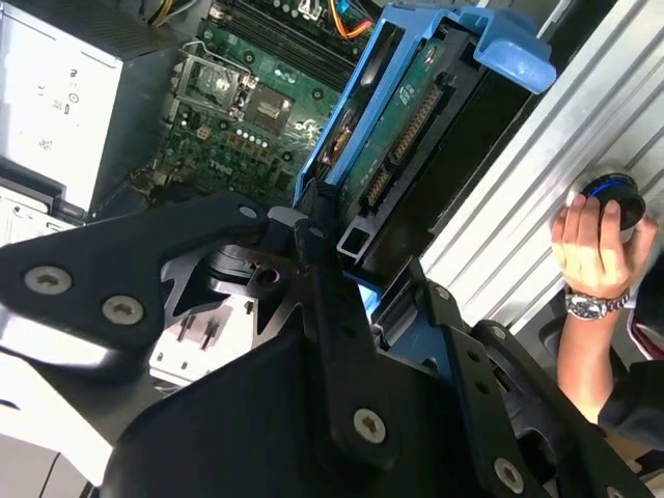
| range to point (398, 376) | 86mm. |
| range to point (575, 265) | 481mm. |
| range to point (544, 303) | 580mm. |
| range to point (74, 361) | 62mm. |
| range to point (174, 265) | 89mm. |
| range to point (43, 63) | 278mm. |
